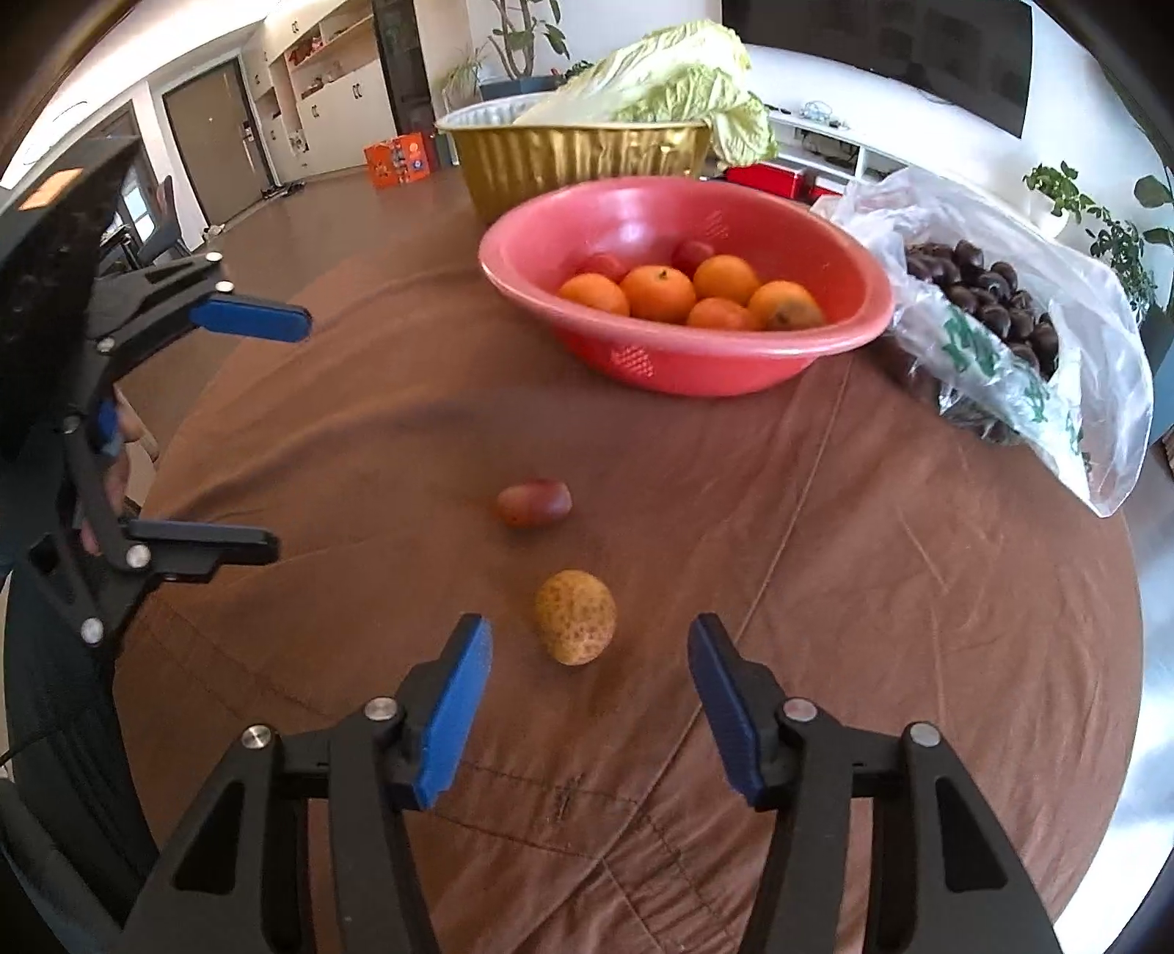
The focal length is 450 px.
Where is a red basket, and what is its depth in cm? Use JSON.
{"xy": [844, 345], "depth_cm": 12.7}
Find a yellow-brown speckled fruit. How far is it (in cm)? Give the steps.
Pixel: (576, 616)
Edges: (575, 569), (575, 666)
Apparent size = 666 - 569 = 97 px
Actual size ≈ 2.8 cm
Distance = focal length × actual size / apparent size = 450 × 2.8 / 97 = 13.0 cm
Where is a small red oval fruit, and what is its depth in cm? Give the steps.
Pixel: (533, 503)
Edges: (495, 509), (572, 498)
Apparent size = √((572 - 495)² + (509 - 498)²) = 78 px
Actual size ≈ 2.7 cm
Distance = focal length × actual size / apparent size = 450 × 2.7 / 78 = 15.6 cm
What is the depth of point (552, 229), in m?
0.215
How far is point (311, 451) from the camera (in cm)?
19.1
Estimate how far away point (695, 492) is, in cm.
16.6
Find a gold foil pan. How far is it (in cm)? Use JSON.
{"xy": [580, 158], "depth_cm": 23.5}
